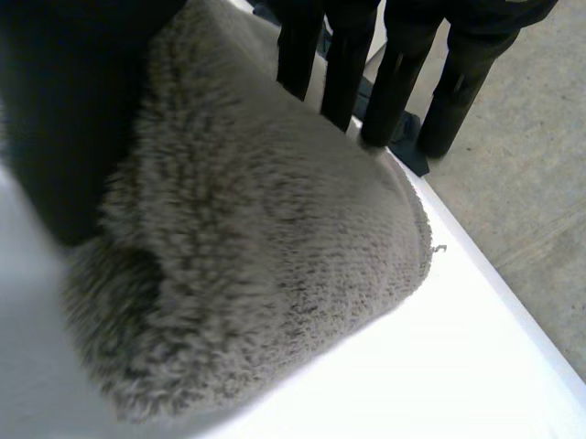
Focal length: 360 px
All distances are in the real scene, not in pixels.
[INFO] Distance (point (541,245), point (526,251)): 25 mm
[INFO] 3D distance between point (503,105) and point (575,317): 386 mm
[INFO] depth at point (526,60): 659 mm
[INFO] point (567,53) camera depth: 618 mm
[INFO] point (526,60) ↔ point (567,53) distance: 59 mm
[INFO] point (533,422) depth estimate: 251 mm
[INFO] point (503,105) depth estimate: 672 mm
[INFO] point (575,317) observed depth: 540 mm
